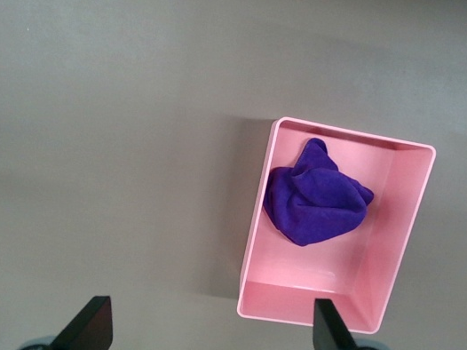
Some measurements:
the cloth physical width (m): 0.151
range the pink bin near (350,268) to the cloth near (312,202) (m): 0.174
